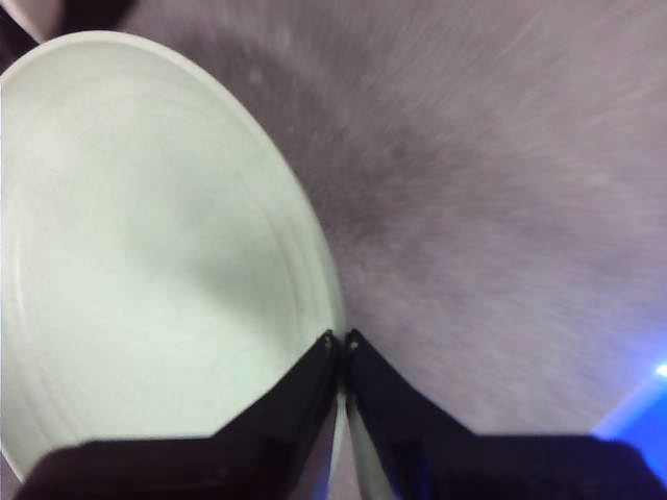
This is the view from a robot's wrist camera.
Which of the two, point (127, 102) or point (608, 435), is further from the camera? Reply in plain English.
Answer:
Of point (127, 102) and point (608, 435), the one farther from the camera is point (608, 435).
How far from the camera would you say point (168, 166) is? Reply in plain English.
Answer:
The camera is separated from point (168, 166) by 16.4cm.
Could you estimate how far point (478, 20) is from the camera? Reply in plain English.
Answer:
The camera is separated from point (478, 20) by 22.0cm.
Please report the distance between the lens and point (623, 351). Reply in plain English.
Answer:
Point (623, 351) is at a depth of 19.8cm.
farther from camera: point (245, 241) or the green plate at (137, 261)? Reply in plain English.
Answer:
From the camera's viewpoint, the farther of point (245, 241) and the green plate at (137, 261) is the green plate at (137, 261).
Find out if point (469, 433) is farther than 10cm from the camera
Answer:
nope
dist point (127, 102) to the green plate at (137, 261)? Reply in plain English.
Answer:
As the crow flies, point (127, 102) to the green plate at (137, 261) is 5.9cm.
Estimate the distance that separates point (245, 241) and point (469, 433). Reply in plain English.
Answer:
The Euclidean distance from point (245, 241) to point (469, 433) measures 10.2cm.
